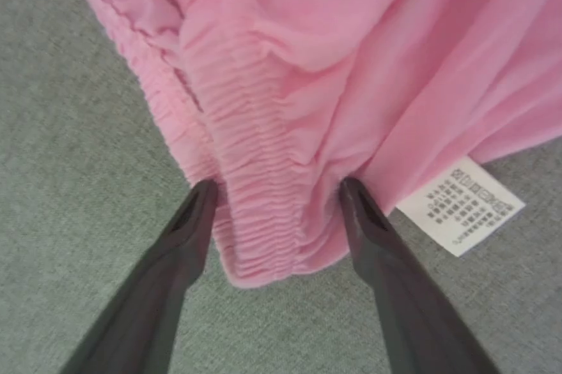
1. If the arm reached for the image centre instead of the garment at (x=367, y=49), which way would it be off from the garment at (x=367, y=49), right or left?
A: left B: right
A
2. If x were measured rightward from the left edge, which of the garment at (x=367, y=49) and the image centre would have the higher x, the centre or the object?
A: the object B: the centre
A
